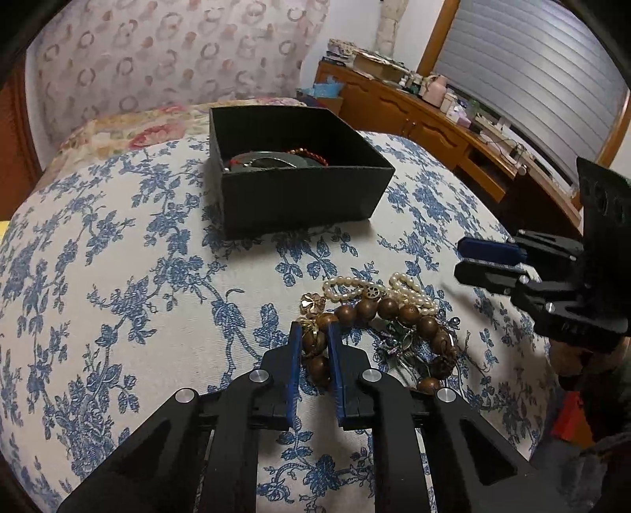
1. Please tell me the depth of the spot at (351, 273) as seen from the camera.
17 cm.
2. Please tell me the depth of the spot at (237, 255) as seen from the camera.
16 cm.
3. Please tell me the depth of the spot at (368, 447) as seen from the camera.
11 cm.
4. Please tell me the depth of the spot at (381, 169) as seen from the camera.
16 cm.
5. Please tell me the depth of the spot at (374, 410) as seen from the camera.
7 cm.
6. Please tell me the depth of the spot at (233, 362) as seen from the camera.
12 cm.
